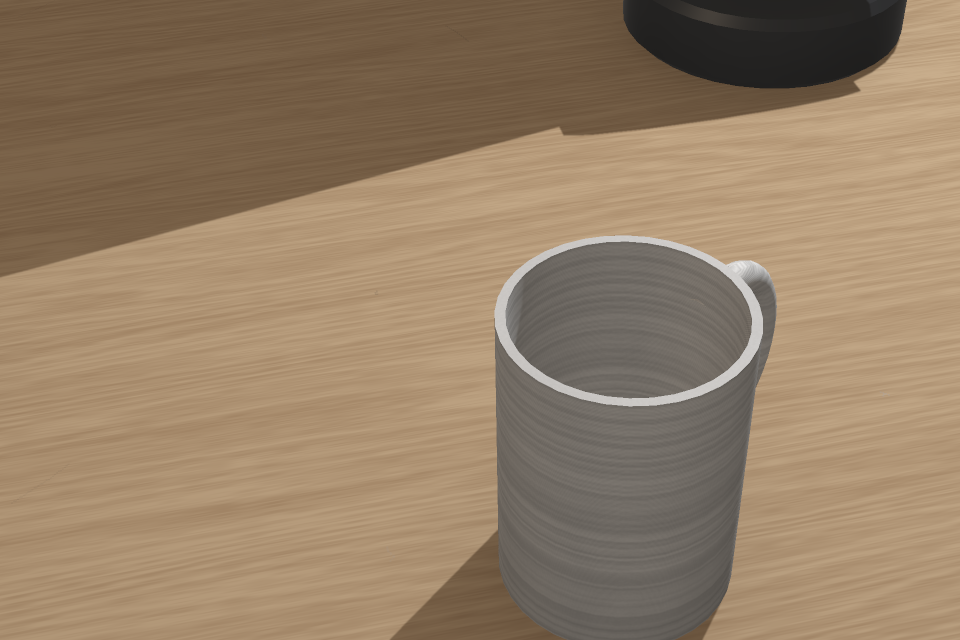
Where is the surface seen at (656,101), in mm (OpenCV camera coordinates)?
(80, -98, 681)

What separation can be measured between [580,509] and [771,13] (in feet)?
1.098

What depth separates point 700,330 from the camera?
1.462ft

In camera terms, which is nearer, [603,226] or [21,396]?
[21,396]

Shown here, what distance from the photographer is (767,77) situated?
680mm

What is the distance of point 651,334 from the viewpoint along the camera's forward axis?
0.458 metres

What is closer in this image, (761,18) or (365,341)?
(365,341)

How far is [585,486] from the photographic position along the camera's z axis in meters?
0.406

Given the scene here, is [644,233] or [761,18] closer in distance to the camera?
[644,233]

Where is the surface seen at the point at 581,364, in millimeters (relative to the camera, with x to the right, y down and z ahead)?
(31, 14, 466)

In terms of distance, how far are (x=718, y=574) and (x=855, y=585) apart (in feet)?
0.159

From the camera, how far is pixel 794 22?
2.183 ft

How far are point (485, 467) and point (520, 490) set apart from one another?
8.1 cm

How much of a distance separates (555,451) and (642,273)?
0.069 m

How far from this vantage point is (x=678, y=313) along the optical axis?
448 mm

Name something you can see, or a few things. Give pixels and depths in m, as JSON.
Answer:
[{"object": "mug", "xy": [617, 469], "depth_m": 0.399}]

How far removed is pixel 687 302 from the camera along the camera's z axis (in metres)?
0.443

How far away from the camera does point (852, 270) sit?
22.99 inches
